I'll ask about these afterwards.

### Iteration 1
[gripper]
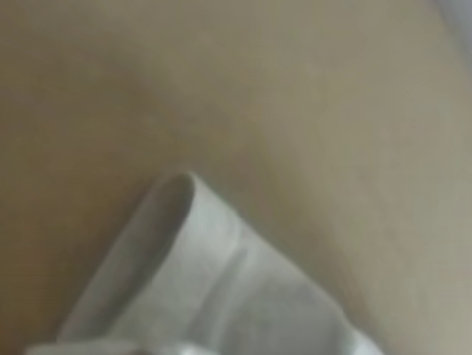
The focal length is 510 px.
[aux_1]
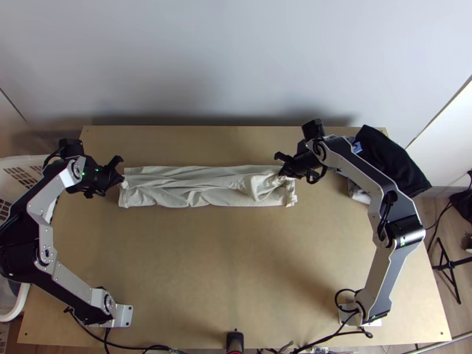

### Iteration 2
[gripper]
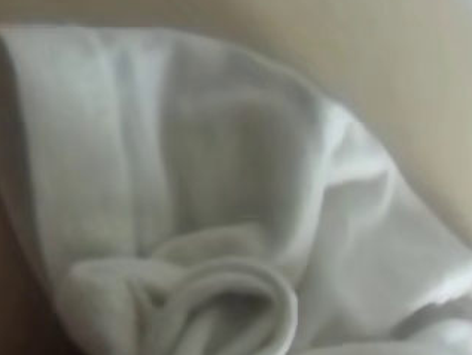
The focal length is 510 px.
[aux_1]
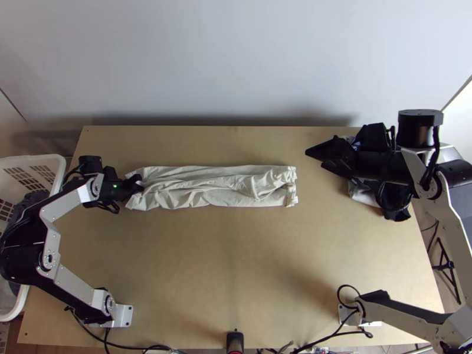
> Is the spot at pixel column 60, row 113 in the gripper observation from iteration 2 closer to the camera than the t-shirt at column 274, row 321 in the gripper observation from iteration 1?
Yes.
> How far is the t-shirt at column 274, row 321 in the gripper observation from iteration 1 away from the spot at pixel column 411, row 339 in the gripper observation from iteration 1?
111 mm.
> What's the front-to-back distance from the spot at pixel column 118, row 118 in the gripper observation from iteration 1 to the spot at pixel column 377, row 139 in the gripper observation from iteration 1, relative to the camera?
76 mm.
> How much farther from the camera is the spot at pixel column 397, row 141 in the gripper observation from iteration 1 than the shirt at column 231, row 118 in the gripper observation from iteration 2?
122 mm.
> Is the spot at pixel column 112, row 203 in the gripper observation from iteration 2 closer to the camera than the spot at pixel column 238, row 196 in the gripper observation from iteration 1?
Yes.
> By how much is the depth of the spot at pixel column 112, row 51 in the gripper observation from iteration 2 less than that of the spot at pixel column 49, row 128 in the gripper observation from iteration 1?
36 mm.
